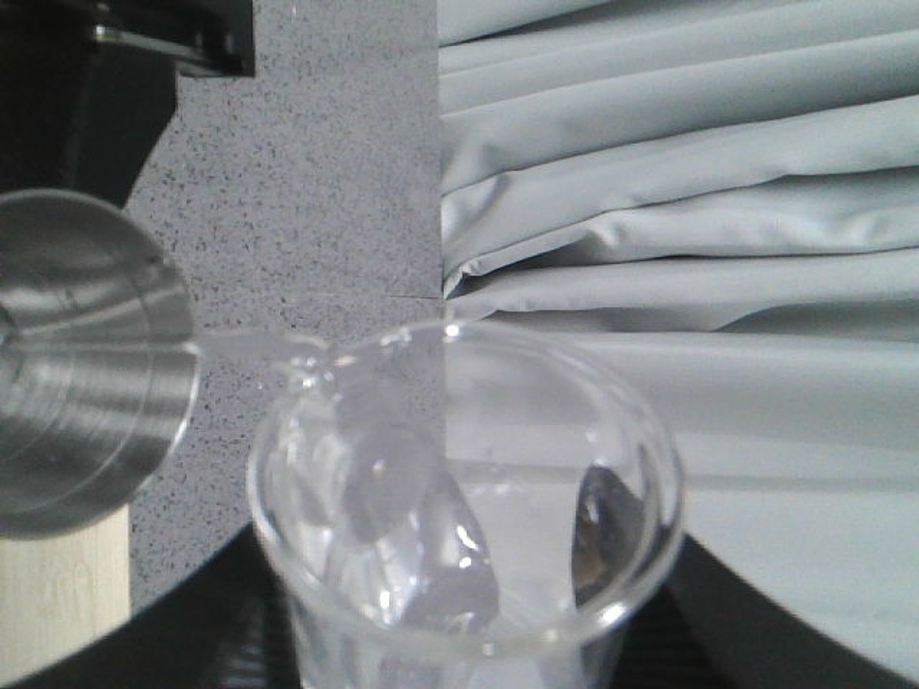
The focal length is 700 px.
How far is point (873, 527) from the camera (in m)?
0.51
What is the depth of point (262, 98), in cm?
36.3
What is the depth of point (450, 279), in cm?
56.8
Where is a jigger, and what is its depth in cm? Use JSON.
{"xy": [96, 366], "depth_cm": 11.2}
